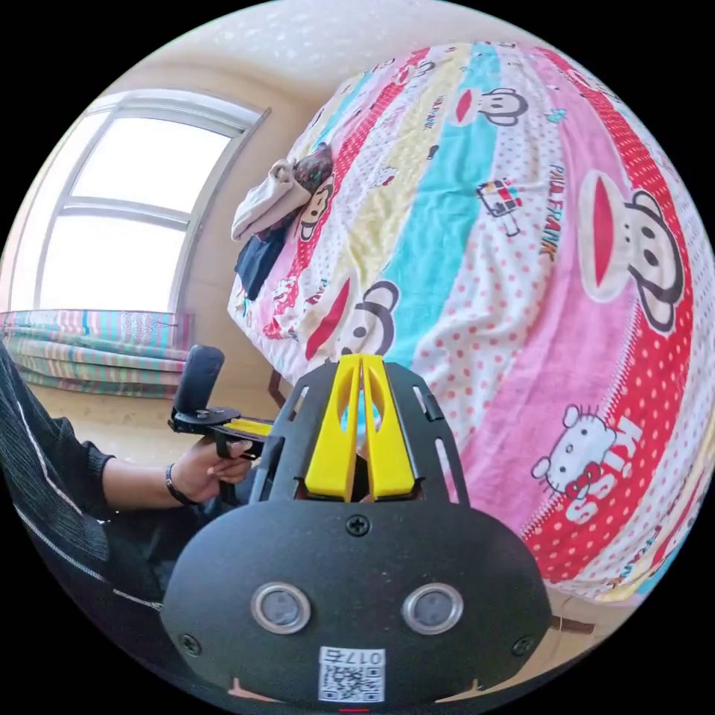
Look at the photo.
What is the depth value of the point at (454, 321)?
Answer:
Depth: 0.183 m.
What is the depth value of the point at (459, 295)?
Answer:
Depth: 0.186 m.
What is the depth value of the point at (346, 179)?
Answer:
Depth: 0.326 m.
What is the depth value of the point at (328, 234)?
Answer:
Depth: 0.346 m.
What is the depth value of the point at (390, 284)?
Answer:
Depth: 0.243 m.
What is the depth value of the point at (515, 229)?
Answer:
Depth: 0.146 m.
